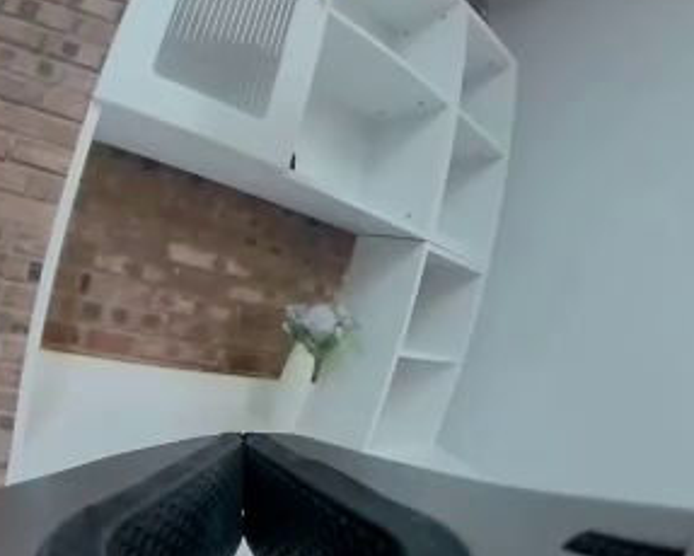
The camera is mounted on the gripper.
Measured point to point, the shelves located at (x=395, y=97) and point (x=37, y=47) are 801 mm apart.
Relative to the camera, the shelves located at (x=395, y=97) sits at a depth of 838 mm.
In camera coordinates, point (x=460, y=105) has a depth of 1132 mm.
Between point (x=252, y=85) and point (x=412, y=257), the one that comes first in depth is point (x=252, y=85).
